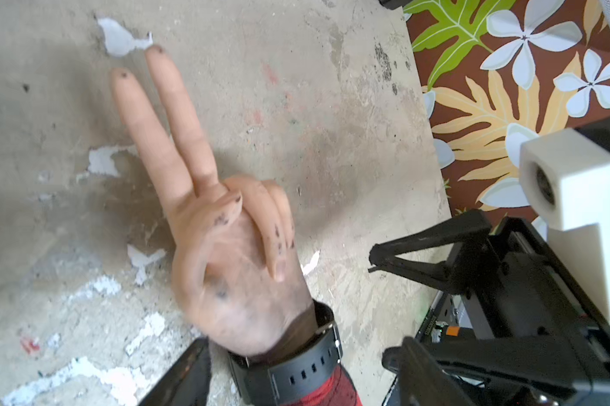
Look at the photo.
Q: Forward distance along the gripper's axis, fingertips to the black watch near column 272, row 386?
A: 0.034 meters.
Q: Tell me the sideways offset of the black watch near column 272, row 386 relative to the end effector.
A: 0.019 meters left.
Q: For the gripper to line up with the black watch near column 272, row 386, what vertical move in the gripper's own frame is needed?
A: 0.073 meters down.
